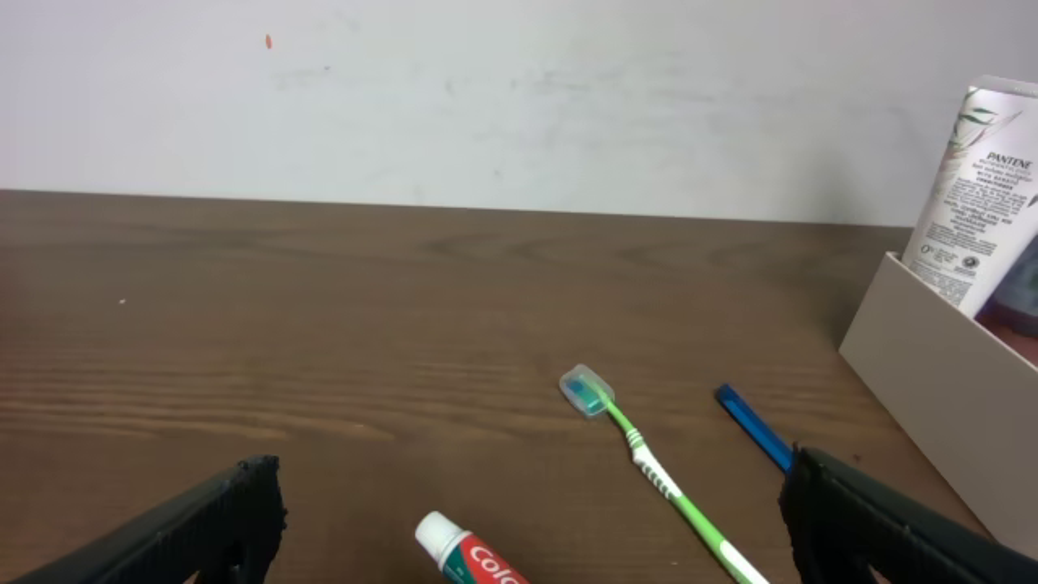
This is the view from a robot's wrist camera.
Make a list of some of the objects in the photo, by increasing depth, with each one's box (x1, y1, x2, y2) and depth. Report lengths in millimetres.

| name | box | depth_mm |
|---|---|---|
| white box | [840, 253, 1038, 558] | 304 |
| white Pantene bottle | [902, 76, 1038, 316] | 321 |
| blue pen | [715, 384, 793, 474] | 325 |
| green and white toothbrush | [560, 365, 767, 584] | 353 |

